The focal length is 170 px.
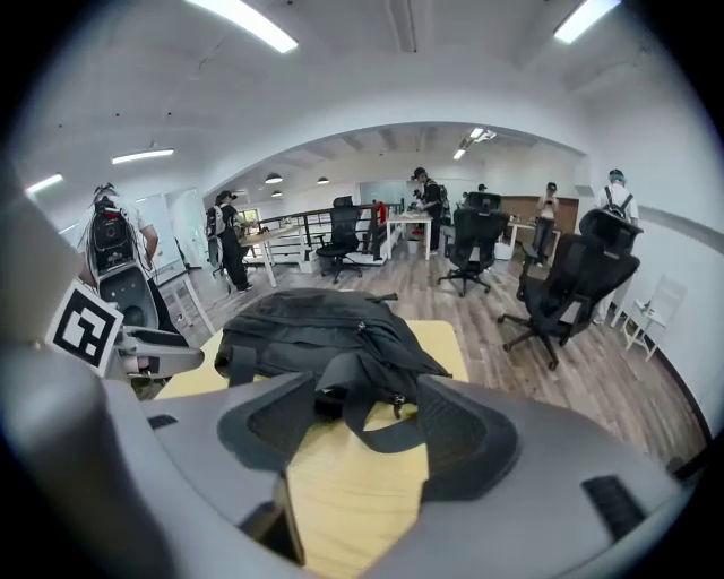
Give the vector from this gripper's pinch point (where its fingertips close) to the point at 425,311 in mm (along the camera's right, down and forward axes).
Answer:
(638, 165, 1599)

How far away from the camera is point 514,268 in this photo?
2.569m

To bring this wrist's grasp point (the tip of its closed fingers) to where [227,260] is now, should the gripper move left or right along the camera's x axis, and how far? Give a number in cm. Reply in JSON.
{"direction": "left", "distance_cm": 217.4}

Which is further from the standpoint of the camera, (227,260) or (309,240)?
(309,240)

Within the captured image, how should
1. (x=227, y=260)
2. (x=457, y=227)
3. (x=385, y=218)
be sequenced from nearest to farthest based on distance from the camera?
(x=457, y=227) < (x=227, y=260) < (x=385, y=218)

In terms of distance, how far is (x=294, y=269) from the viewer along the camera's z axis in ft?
10.424

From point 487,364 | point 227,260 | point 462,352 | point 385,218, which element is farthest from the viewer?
point 385,218

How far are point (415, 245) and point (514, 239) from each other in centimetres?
219.6

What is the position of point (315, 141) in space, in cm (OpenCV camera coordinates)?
(-84.5, -250.8, 226.2)

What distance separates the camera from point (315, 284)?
2492 mm

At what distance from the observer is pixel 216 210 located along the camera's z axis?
1891 mm

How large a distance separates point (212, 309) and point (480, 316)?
3.624 m

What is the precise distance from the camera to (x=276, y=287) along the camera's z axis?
250.7 centimetres

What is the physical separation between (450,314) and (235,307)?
2.801 m

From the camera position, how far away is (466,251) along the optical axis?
1.647 m

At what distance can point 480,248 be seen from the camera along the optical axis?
1.550m

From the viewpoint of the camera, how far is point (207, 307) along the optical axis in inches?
87.02

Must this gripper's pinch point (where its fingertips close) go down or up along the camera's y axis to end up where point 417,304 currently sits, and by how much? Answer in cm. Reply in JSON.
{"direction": "down", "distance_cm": 10.3}

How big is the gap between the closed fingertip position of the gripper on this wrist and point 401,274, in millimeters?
2594

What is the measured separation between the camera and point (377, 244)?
9.525ft

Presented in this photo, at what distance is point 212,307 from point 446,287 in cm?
355.3

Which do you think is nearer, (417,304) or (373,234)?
(417,304)

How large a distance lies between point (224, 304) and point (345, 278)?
1980 millimetres

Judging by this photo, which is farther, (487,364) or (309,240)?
(309,240)

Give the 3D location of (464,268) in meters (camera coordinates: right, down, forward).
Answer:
(1.095, -0.245, 1.719)

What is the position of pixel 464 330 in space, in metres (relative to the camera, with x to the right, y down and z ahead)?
(0.897, 0.364, 1.395)

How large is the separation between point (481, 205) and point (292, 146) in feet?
10.146
